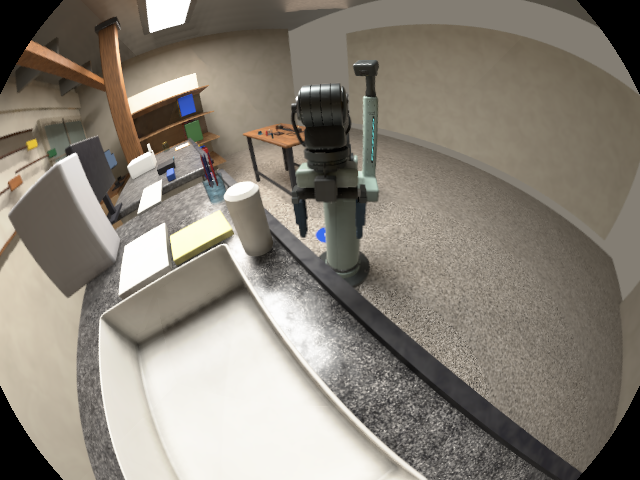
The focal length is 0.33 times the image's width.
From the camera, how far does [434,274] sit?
5.655 feet

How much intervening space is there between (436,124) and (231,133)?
5428 mm

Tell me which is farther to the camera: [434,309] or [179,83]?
[179,83]

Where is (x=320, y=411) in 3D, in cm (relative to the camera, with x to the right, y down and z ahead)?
(0.1, 28.6, 27.3)

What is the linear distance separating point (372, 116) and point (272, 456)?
137.0cm

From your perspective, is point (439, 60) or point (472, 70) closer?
point (472, 70)

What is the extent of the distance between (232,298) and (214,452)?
34.9 cm

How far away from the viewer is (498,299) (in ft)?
4.60

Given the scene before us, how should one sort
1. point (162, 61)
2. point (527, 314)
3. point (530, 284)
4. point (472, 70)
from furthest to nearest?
point (472, 70) > point (162, 61) > point (530, 284) > point (527, 314)

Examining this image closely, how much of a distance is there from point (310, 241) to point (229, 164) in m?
3.40

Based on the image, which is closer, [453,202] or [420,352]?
[420,352]

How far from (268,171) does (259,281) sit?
11.722ft

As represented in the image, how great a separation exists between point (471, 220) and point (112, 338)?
3.18 metres

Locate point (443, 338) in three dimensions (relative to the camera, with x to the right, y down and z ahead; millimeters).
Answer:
(917, 732, 1270)

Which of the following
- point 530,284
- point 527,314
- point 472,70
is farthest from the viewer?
point 472,70

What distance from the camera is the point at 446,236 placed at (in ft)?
6.83

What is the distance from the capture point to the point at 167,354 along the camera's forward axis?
340 mm

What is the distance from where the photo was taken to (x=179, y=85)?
267.0 centimetres

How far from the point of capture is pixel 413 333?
4.413 feet

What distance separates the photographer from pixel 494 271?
1638 mm

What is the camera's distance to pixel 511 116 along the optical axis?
8.965 ft

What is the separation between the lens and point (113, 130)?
8.647ft

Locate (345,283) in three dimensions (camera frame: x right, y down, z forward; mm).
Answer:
(56, 95, 453)
